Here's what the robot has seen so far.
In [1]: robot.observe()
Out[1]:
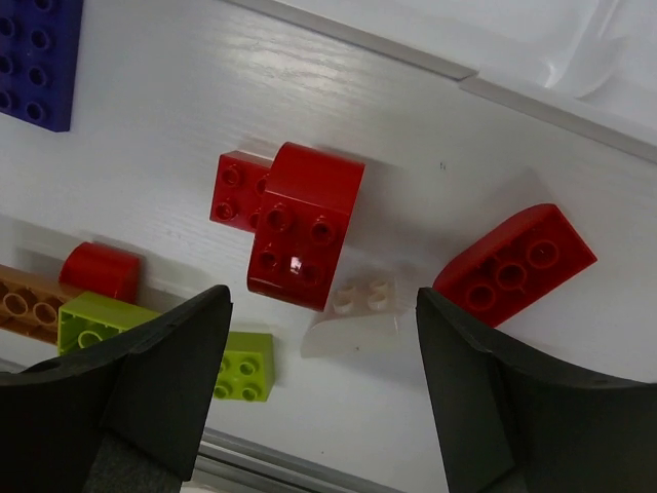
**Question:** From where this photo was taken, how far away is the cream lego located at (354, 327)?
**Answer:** roughly 18.2 cm

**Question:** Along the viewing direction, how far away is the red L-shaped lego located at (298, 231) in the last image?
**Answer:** roughly 15.5 cm

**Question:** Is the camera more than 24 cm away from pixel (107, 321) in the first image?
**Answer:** nope

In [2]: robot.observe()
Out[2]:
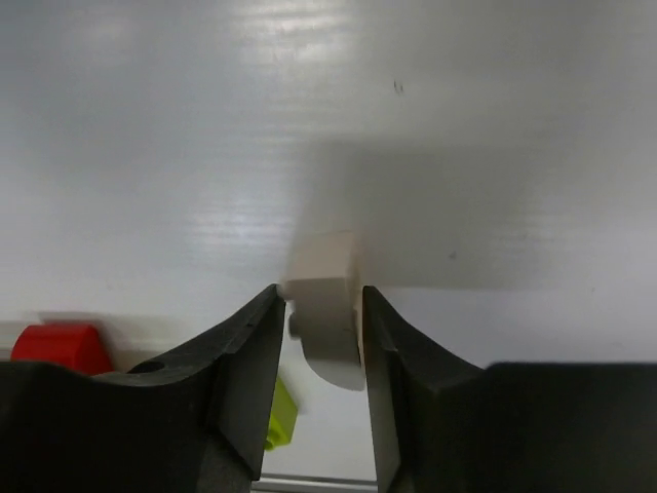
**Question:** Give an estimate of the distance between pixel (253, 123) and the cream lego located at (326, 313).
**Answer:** roughly 6.7 cm

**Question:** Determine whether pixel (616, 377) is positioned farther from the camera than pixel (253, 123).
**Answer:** nope

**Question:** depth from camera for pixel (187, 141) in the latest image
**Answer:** roughly 13.9 cm

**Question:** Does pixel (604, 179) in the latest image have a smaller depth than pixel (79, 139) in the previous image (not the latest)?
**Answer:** yep

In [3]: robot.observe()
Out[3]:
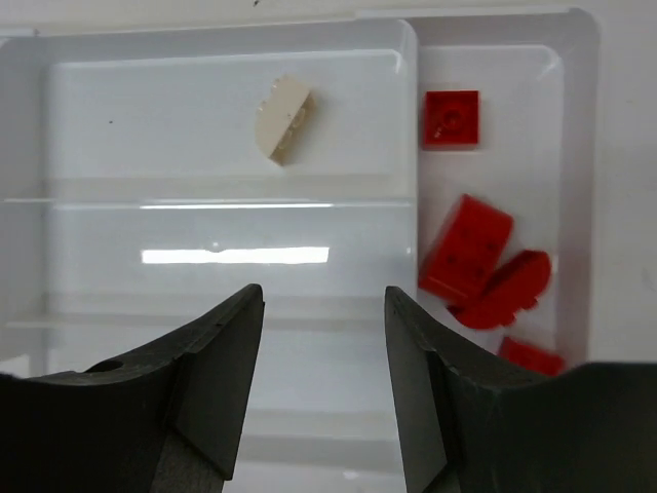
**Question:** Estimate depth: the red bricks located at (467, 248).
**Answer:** roughly 22.4 cm

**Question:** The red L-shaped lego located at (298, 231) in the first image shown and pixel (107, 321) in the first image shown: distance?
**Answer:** roughly 10.5 cm

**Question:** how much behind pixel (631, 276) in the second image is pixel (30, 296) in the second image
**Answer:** roughly 3.5 cm

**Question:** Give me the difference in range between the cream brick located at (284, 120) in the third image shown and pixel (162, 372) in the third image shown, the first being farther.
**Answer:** roughly 16.6 cm

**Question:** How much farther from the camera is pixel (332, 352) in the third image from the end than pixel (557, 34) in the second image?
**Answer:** 7.4 cm

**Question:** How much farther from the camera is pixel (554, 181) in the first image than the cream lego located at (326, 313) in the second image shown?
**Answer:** 5.0 cm

